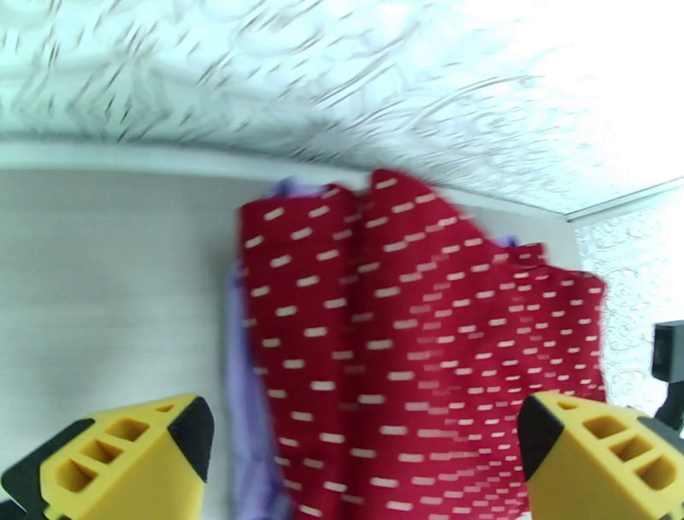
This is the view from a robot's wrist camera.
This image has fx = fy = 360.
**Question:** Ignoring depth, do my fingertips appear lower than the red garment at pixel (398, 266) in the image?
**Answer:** Yes.

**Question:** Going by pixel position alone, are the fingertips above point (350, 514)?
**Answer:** Yes.

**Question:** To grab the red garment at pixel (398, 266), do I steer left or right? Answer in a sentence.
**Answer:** Relative to the end effector, the red garment at pixel (398, 266) falls on the right.

